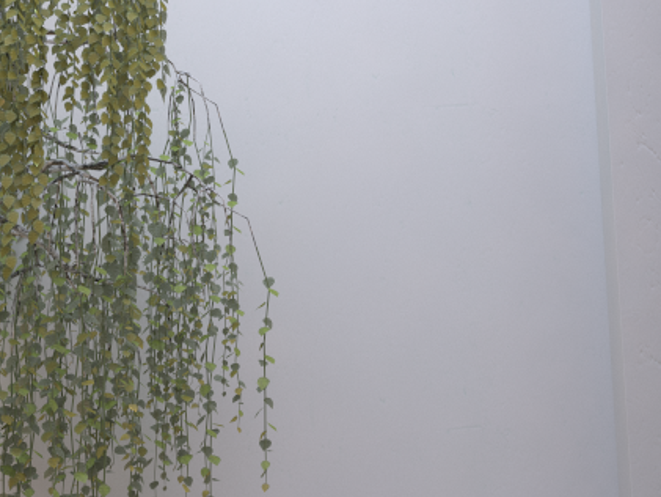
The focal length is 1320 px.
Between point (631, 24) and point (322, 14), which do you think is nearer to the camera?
point (631, 24)

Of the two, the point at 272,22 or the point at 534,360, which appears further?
the point at 272,22

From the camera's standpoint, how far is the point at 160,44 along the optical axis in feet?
8.40

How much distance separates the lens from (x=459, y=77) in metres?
3.69

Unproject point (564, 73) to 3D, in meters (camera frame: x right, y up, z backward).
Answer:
(0.63, 0.49, -3.68)

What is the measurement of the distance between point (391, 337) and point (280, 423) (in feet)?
1.13

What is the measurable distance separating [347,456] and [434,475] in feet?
0.73

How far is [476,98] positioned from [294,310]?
0.74m

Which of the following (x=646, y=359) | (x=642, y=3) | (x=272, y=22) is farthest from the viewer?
(x=272, y=22)

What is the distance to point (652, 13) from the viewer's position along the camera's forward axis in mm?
3515

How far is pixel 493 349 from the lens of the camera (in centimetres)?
352

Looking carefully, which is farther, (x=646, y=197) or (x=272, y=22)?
(x=272, y=22)

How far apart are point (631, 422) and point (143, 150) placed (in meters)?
1.34

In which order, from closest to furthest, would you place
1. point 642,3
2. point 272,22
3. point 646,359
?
1. point 646,359
2. point 642,3
3. point 272,22

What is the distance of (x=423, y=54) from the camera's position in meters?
3.71

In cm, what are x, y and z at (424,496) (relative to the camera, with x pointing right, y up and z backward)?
(25, -63, -345)

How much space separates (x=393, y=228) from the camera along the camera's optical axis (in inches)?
142

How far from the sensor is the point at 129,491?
10.3 feet

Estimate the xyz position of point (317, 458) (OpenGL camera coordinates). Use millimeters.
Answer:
(-13, -529, -3485)

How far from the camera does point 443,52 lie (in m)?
3.71

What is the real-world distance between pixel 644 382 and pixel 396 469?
67 cm

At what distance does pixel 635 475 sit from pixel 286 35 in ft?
4.98

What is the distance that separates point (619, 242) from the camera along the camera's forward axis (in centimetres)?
338
